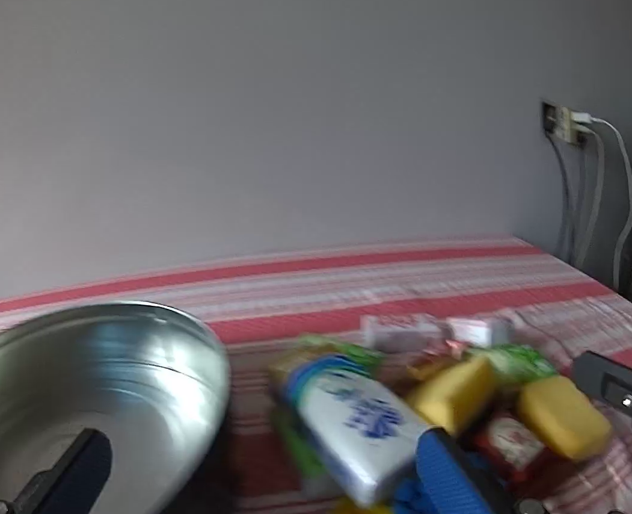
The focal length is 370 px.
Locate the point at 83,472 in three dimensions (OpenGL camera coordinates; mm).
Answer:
(-60, -54, -69)

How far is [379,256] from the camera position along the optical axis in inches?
20.42

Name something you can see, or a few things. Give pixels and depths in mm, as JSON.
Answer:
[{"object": "round metal bowl", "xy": [57, 427], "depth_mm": 194}]

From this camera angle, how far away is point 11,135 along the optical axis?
384 millimetres

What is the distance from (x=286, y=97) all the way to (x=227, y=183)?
0.483ft

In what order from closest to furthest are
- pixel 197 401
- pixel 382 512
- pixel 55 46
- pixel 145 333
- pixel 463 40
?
pixel 382 512 < pixel 197 401 < pixel 145 333 < pixel 55 46 < pixel 463 40

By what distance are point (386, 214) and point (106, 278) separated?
1.422 ft

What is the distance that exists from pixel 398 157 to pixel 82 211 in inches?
18.47

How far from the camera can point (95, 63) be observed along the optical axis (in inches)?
15.42

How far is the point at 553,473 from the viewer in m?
0.156

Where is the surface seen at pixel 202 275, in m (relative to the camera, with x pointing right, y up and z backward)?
(-0.150, -0.022, -0.470)

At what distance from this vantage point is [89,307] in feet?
0.828

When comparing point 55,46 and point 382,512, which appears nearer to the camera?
point 382,512

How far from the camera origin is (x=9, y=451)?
0.535 feet

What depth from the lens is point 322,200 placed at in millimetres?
530

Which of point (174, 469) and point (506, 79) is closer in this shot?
point (174, 469)

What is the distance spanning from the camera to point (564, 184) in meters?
0.631

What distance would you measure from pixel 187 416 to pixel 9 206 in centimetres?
46.9
